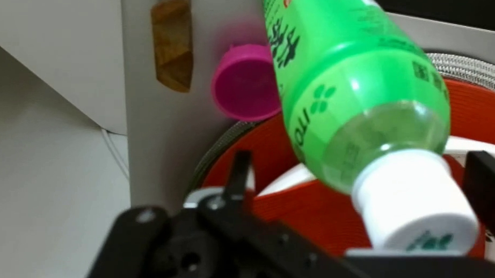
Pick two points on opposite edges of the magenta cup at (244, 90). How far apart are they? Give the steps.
Physical size ≈ 5.9 cm
Opposite edges: (236, 45), (250, 121)
Apparent size = √((250 - 236)² + (121 - 45)²) = 77 px
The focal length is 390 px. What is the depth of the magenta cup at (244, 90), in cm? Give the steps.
Depth = focal length × physical size / apparent size = 390 × 5.9 / 77 = 29.9 cm
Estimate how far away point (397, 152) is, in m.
0.125
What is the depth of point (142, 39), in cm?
28.4
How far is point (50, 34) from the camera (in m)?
0.600
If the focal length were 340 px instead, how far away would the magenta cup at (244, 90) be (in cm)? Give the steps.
Depth = focal length × physical size / apparent size = 340 × 5.9 / 77 = 26.1 cm
